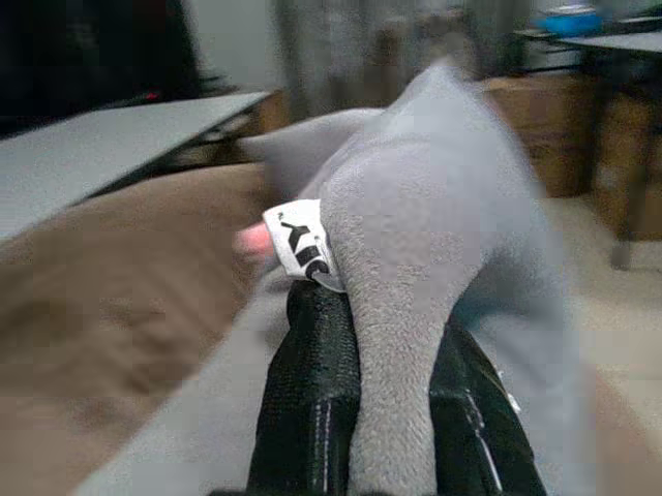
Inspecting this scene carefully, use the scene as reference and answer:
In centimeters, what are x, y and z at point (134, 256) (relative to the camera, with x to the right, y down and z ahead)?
(-24.6, 0.9, 51.7)

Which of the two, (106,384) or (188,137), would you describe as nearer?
(106,384)

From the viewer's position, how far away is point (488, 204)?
8.8 cm

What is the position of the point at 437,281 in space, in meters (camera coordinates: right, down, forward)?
(0.016, 0.005, 0.068)

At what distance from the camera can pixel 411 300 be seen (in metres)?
0.065

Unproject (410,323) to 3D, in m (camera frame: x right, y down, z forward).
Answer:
(0.011, 0.011, 0.063)

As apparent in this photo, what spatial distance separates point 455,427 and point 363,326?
19 millimetres

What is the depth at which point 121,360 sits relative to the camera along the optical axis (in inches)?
17.33

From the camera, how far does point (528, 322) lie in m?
0.112

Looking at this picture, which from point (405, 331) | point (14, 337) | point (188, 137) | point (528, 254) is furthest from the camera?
point (188, 137)

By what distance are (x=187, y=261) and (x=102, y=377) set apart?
18.7 centimetres

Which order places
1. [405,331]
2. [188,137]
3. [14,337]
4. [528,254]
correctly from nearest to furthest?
1. [405,331]
2. [528,254]
3. [14,337]
4. [188,137]

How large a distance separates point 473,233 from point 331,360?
0.115 ft

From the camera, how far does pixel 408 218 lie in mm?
72

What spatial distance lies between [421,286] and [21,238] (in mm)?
565

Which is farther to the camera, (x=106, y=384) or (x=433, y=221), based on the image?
(x=106, y=384)

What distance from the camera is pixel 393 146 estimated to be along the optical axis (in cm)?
8.8

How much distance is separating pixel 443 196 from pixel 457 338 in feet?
0.083

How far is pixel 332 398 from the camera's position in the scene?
0.059 meters

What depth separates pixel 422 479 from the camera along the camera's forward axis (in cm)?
5.6

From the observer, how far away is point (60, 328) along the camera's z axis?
41.5cm

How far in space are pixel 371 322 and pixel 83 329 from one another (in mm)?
455
